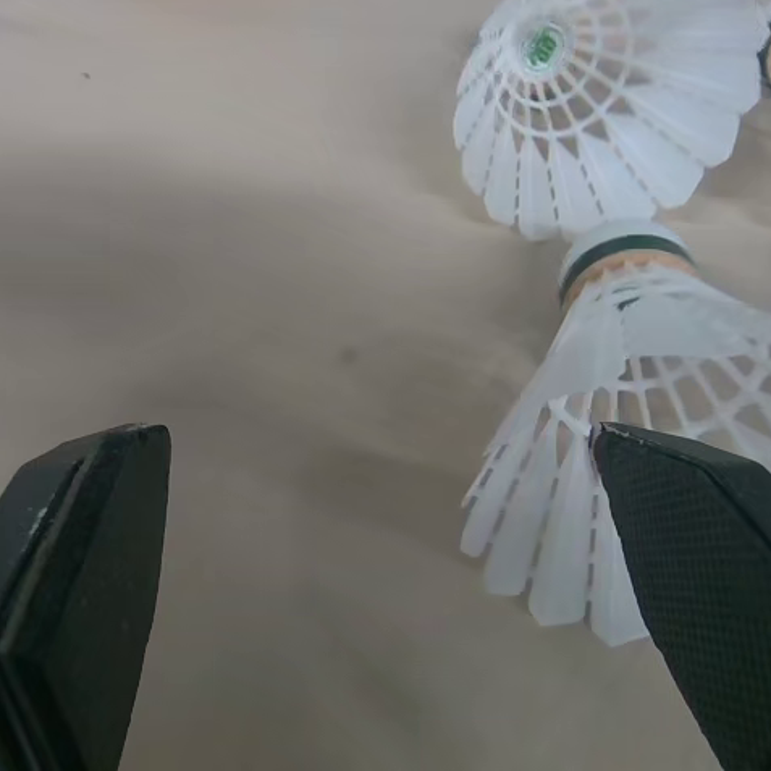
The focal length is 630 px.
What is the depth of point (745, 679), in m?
0.066
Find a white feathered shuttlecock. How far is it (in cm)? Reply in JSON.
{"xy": [598, 101], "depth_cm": 17.2}
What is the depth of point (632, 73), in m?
0.170
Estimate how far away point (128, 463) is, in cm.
7.9
